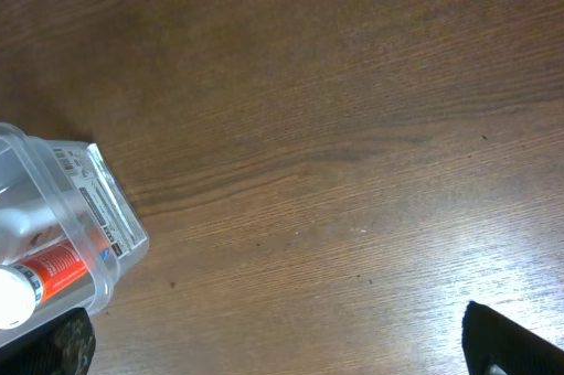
Along the gripper's pointing direction, how far is the fingertip plane from the white bottle, in centimetres? Leave out the unit.
12.4
what sideways move puts the gripper in line with the white bottle, in centimetres? Leave out the unit. Positive means right.
-15.7
